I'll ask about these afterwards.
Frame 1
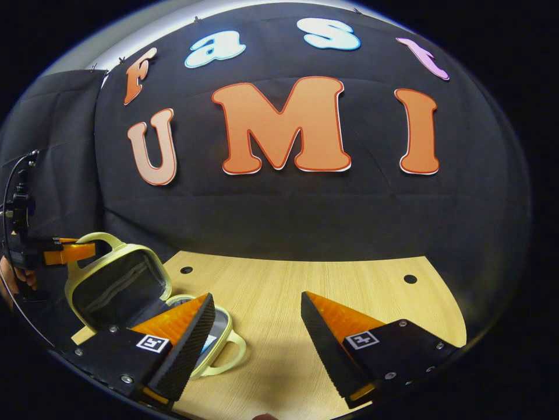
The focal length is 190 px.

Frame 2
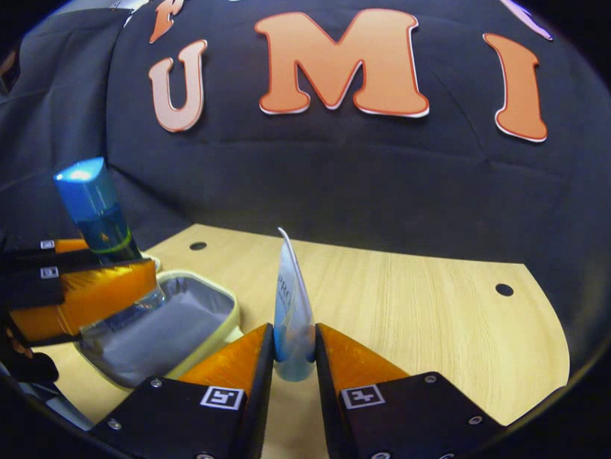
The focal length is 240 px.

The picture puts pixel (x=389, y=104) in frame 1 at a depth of 371 mm.
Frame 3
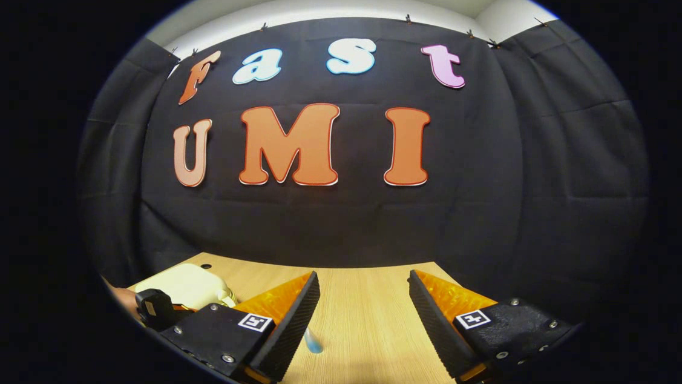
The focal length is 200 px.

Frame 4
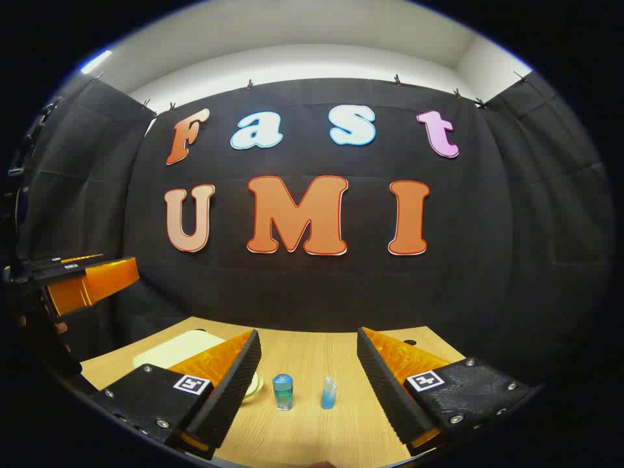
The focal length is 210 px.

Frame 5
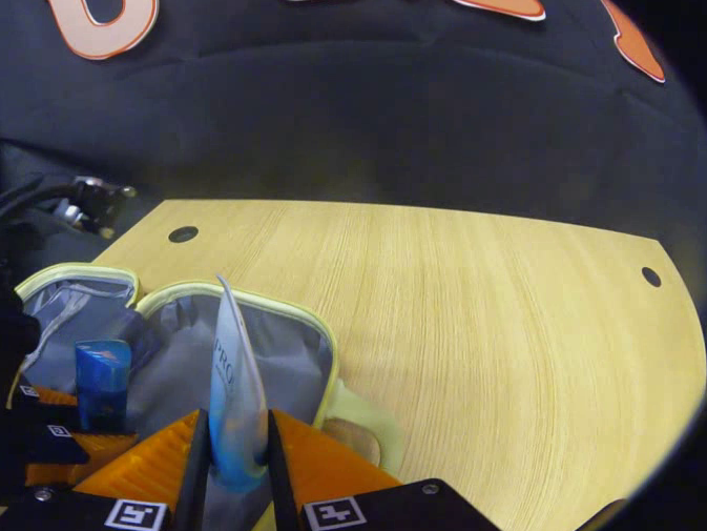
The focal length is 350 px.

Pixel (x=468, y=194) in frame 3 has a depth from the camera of 654 mm.
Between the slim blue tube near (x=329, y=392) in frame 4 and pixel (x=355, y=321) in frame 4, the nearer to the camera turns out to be the slim blue tube near (x=329, y=392) in frame 4.
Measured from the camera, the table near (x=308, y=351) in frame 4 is 638 mm away.
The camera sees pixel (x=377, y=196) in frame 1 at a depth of 513 mm.
